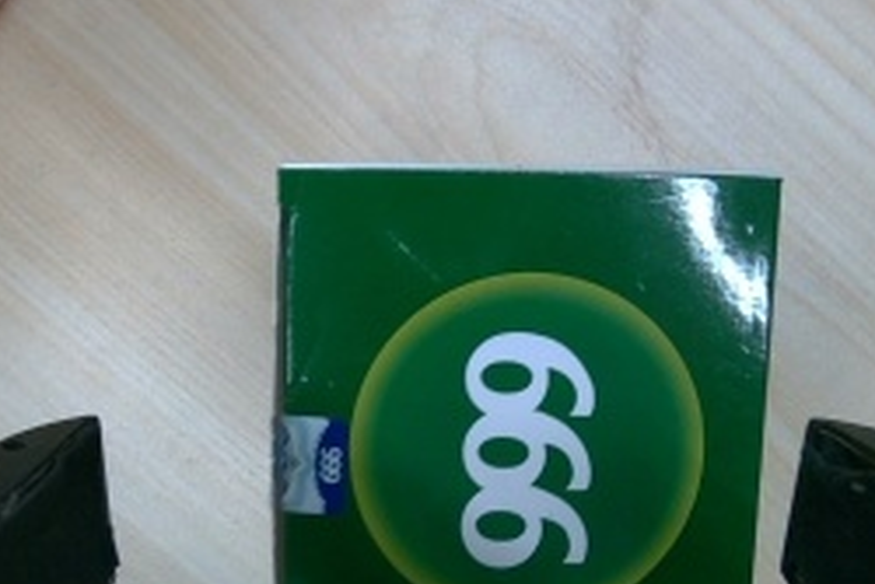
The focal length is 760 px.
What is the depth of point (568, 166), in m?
0.186
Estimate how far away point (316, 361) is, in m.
0.115
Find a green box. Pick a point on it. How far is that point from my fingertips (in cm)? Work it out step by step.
Where the fingertips would meet: at (436, 441), depth ≈ 11.2 cm
Green box: at (523, 309), depth ≈ 11.3 cm
Forward = object depth - fingertip depth = 11.3 - 11.2 = 0.1 cm
Right of the fingertips ≈ 1.3 cm
Down from the fingertips ≈ -2.0 cm
Straight-line distance = sqrt(forward^2 + right^2 + down^2) = sqrt(0.1^2 + 1.3^2 + (-2.0)^2) = 2.4 cm
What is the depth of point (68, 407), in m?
0.194
